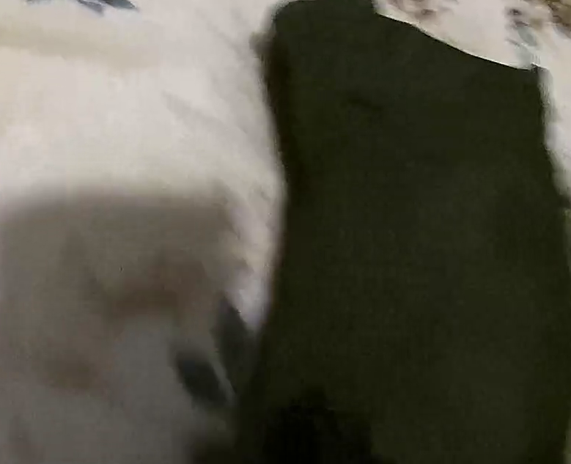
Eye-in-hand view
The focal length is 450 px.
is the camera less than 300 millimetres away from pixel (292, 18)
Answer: yes
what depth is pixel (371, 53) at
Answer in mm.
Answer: ~227 millimetres
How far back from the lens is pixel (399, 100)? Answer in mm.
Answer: ~226 millimetres
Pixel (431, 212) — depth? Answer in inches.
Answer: ~8.2 inches
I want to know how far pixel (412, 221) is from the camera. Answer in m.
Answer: ~0.201 metres
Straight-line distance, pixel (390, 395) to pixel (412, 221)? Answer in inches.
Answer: ~3.2 inches
